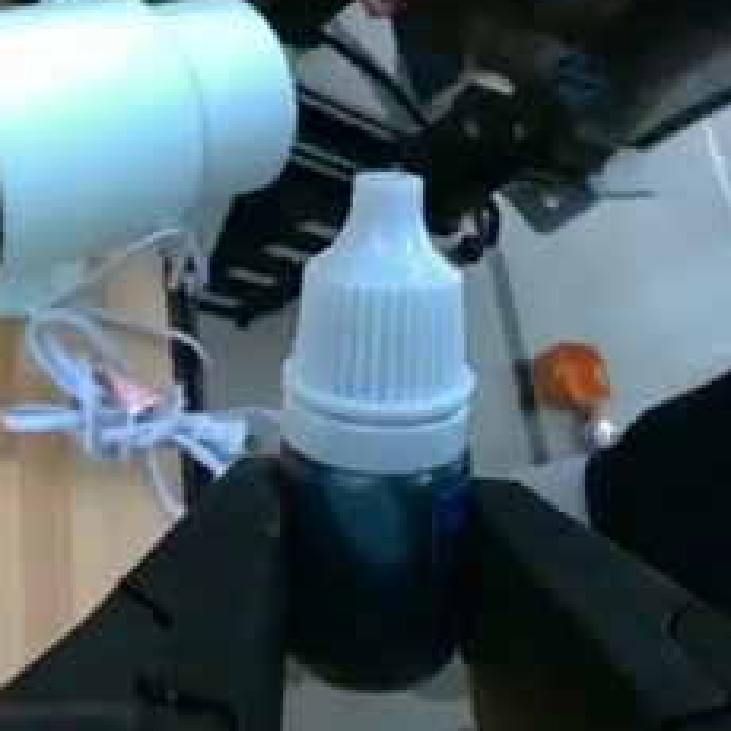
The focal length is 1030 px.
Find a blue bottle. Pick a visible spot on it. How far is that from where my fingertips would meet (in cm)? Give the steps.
Where the fingertips would meet: at (384, 511), depth ≈ 11.0 cm
Blue bottle: at (376, 411), depth ≈ 8.9 cm
Forward = object depth - fingertip depth = 8.9 - 11.0 = -2.1 cm
Right of the fingertips ≈ -0.3 cm
Down from the fingertips ≈ -1.2 cm
Total distance = √(forward² + right² + down²) = √((-2.1)² + (-0.3)² + (-1.2)²) = 2.4 cm
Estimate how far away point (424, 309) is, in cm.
8.9
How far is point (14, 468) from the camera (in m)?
0.482
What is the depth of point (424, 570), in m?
0.093
